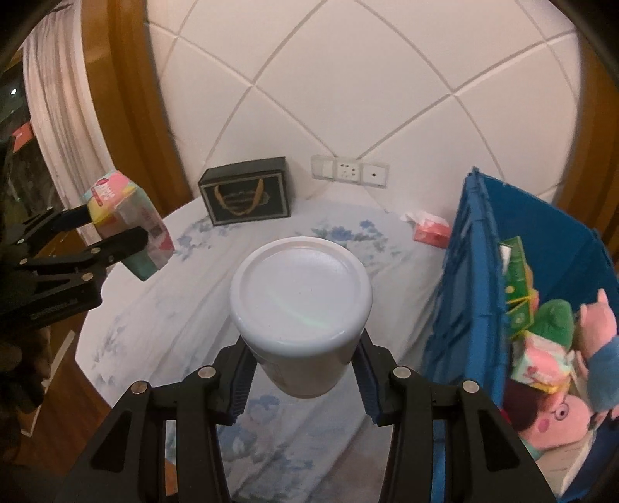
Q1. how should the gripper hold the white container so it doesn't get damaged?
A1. grip it evenly on both sides with just enough force to keep it from slipping, and keep it upright.

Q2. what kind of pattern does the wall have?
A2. it has diagonal lines that cross to form big diamond shapes.

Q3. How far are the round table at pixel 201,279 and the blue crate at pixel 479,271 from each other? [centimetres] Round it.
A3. 64

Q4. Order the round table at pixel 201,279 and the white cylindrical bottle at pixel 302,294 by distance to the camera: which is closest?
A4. white cylindrical bottle

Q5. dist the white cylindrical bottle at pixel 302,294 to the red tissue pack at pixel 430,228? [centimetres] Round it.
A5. 68

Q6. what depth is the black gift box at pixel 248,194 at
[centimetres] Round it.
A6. 71

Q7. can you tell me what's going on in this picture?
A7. a black gripper is holding a white lidded container over a cloth-covered table, with a black box near the wall, a blue bin of plush toys and packages on the right, and another gripper holding a colorful package on the left.

